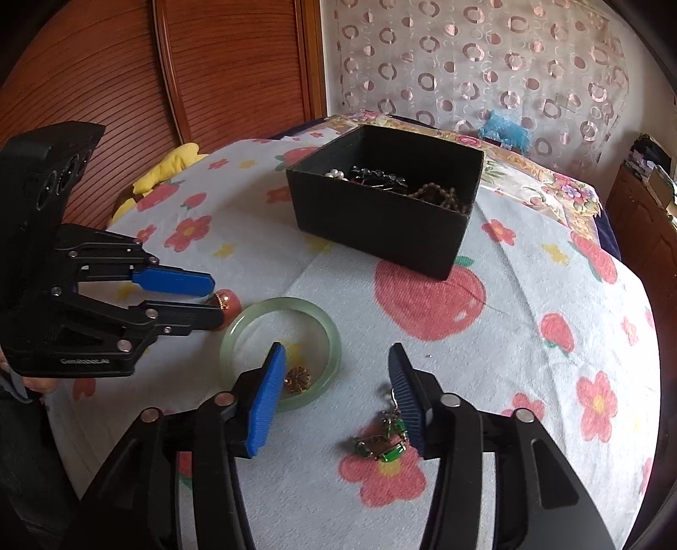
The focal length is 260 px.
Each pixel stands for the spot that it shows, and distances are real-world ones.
**Question:** Next, the distance between pixel (159, 197) and pixel (137, 187). Reply in plain English.
**Answer:** Looks like 305 millimetres.

**Question:** Need depth of pixel (159, 197) from the camera. Reply in plain English.
**Answer:** Maybe 294 millimetres.

**Question:** How far is pixel (449, 248) located from pixel (487, 193)? Reply in plain English.
**Answer:** That's roughly 158 millimetres.

**Question:** In this picture, how far from the camera is pixel (449, 248)? Reply in plain English.
**Answer:** 146 millimetres, roughly.

**Question:** farther from camera: pixel (396, 494) than pixel (158, 375)? Yes or no?
**Answer:** no

